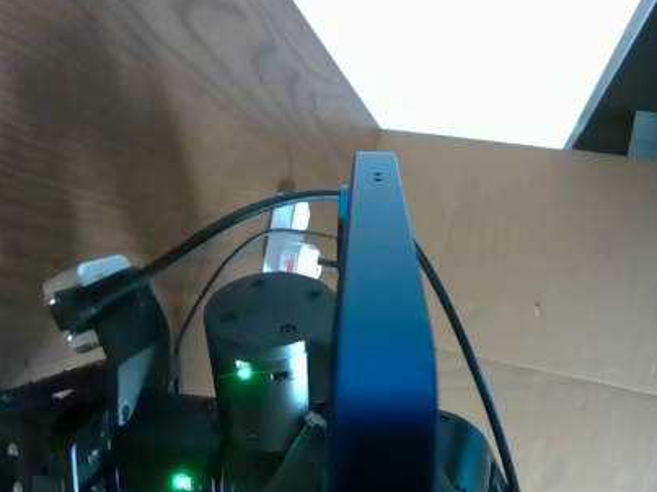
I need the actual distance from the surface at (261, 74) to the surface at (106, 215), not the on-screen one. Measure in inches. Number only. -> 10.1
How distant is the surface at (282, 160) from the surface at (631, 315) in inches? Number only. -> 26.4
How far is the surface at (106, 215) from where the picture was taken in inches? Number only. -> 15.3
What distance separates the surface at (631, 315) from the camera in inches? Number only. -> 35.0
